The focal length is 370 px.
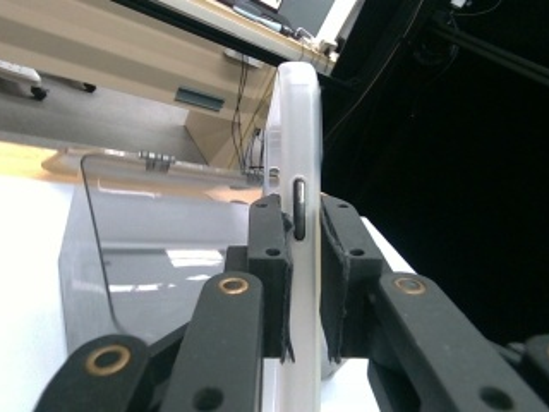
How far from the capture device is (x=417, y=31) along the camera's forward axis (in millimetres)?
1318

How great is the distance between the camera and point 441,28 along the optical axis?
4.161ft

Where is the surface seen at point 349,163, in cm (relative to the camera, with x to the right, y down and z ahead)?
(31.6, -17.9, 159.9)

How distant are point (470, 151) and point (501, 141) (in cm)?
10.1

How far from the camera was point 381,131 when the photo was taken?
1.540 meters

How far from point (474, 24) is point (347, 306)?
1.454 meters

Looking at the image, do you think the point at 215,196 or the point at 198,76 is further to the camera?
the point at 198,76

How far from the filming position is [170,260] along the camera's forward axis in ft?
1.180

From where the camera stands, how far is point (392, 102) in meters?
1.477

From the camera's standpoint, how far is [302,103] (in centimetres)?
8.9

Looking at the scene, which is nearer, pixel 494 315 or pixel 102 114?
pixel 494 315

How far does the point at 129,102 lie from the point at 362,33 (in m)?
1.378

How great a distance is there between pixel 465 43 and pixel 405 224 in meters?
0.654

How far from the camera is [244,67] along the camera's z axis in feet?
4.915

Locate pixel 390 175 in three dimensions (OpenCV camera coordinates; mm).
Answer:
(472, -123, 1539)

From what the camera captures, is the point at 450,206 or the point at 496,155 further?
the point at 450,206

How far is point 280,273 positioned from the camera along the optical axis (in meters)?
0.076

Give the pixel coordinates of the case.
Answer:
(301,129)
